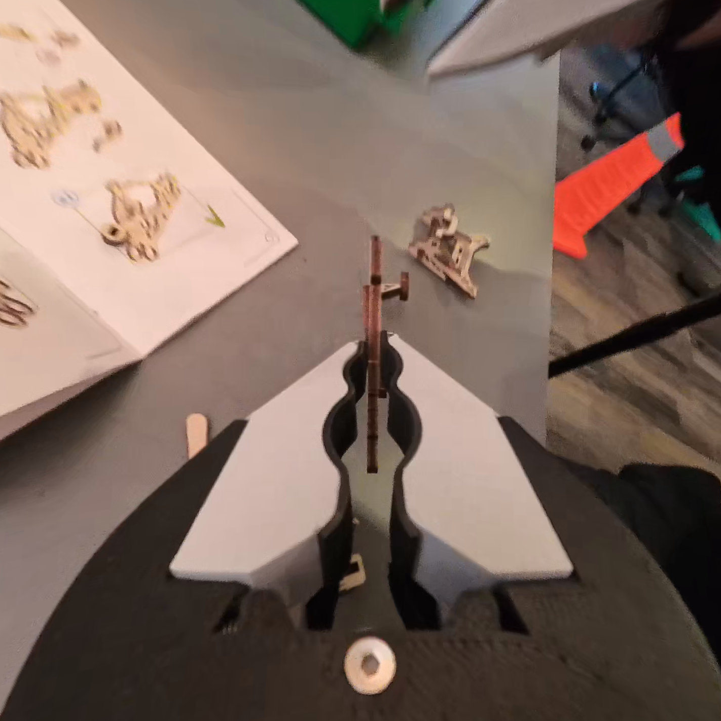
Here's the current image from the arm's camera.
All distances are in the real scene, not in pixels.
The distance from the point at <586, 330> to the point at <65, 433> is 176.4 centimeters.
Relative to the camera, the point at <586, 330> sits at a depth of 158.7 centimeters.
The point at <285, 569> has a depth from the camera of 6.4 centimeters.
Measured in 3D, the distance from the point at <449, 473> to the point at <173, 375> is 11.5 centimeters.
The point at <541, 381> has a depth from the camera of 25.0 centimeters.
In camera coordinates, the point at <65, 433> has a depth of 13.1 centimeters.
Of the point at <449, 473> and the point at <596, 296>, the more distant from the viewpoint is the point at <596, 296>.
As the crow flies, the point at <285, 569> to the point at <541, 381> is 22.5 centimeters.
